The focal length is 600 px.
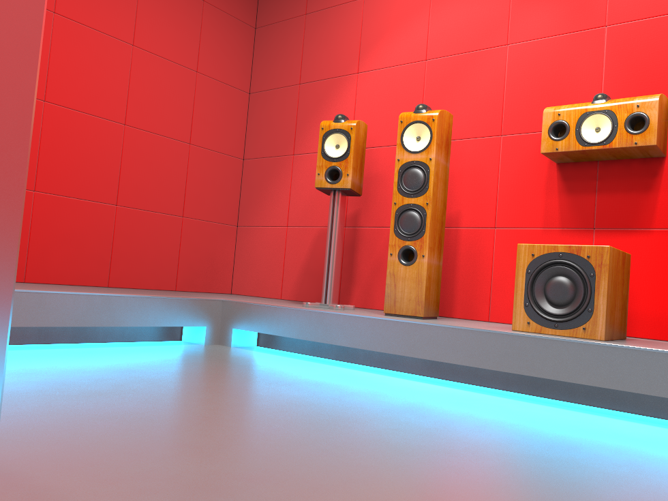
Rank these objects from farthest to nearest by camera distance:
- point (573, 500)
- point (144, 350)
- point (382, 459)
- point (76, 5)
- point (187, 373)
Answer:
point (76, 5) → point (144, 350) → point (187, 373) → point (382, 459) → point (573, 500)

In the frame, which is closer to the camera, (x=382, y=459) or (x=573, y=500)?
(x=573, y=500)

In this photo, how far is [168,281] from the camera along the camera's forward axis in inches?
157

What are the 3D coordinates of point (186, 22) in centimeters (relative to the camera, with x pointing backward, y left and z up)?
(-405, 99, 153)

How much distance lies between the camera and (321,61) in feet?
13.5

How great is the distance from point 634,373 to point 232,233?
3009 mm

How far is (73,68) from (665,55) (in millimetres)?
3084

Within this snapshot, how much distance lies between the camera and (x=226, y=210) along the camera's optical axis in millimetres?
4375

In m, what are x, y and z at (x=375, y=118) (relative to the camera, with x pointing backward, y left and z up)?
(-3.78, -0.26, 0.83)

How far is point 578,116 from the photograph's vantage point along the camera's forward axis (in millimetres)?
2786

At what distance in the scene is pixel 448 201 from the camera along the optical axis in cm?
341

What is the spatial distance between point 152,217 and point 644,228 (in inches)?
111

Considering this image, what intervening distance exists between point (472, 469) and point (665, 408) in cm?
121

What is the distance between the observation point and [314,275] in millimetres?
3960

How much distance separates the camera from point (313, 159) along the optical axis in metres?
4.06

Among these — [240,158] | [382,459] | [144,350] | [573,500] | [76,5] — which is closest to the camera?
[573,500]

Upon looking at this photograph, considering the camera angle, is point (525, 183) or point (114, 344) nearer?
point (114, 344)

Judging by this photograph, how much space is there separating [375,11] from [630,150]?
1.91m

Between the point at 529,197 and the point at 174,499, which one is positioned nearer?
the point at 174,499

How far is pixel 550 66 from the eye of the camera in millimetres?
3127

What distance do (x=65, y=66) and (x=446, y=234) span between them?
2.34 meters

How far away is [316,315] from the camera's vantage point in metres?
2.90

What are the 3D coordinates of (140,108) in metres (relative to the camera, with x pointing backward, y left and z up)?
(-3.79, 1.22, 0.89)
